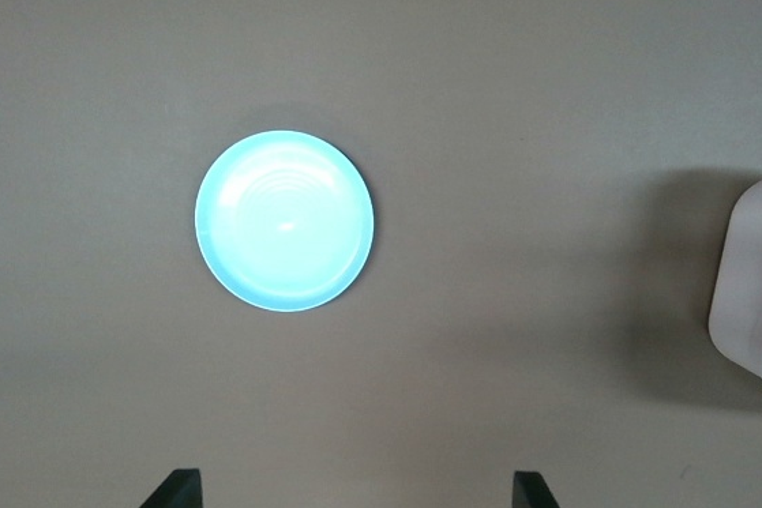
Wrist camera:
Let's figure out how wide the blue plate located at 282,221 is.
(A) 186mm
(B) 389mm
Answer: A
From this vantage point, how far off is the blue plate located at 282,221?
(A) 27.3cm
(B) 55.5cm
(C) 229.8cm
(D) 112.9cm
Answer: B
